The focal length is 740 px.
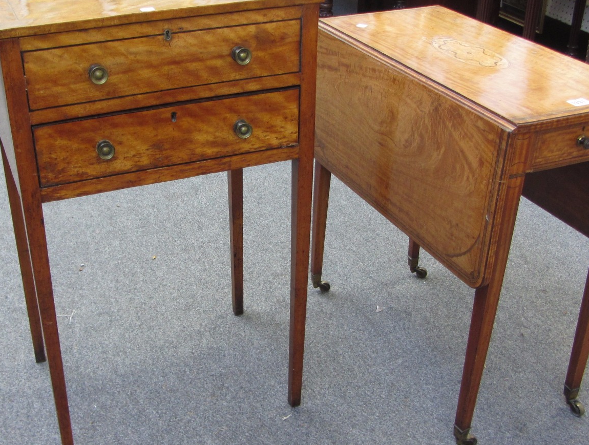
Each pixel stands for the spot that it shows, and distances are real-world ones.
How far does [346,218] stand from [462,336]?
0.65 meters

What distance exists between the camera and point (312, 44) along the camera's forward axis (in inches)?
53.1

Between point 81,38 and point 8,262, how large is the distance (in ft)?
3.84

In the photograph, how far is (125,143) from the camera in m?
1.29

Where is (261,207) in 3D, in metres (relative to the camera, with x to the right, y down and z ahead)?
(-0.11, -0.05, 2.50)

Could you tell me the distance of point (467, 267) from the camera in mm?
1444

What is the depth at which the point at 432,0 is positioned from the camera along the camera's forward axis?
3675 mm

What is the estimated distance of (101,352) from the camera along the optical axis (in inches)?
73.0

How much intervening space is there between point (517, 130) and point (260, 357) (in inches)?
35.3

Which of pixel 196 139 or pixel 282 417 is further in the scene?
pixel 282 417

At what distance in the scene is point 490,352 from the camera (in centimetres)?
189

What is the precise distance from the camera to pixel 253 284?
212 cm

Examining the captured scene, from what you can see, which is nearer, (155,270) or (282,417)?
(282,417)

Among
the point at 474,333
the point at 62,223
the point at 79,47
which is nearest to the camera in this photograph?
the point at 79,47

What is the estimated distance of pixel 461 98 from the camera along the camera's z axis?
1399 mm

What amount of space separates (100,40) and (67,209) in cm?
133

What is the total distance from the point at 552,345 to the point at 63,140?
4.34 feet

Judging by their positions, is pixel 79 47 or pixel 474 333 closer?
pixel 79 47

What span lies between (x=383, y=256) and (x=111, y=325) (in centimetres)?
82

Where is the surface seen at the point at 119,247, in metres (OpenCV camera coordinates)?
(-0.52, 0.07, 2.25)

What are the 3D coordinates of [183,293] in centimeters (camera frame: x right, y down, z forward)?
(-31, 20, 207)

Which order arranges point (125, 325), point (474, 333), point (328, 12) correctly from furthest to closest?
point (328, 12), point (125, 325), point (474, 333)

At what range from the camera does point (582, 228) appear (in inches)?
63.9
